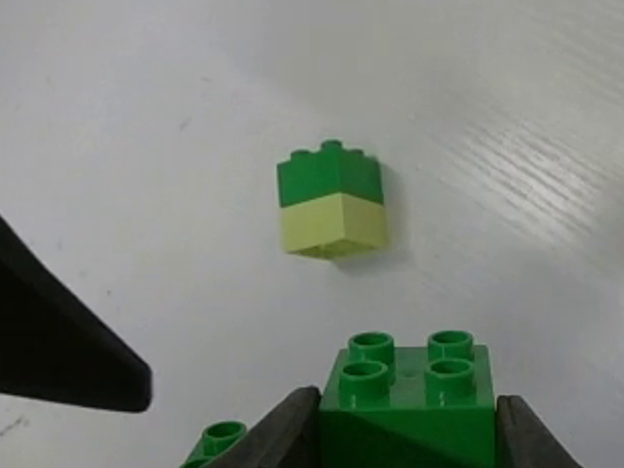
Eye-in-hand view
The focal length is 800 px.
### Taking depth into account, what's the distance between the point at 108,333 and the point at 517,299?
15.8cm

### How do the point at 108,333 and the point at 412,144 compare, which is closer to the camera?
the point at 108,333

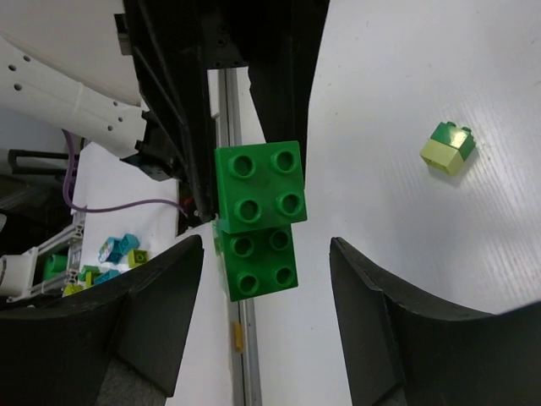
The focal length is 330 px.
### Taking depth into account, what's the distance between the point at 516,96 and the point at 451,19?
12.9cm

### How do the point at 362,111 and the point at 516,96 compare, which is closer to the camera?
the point at 516,96

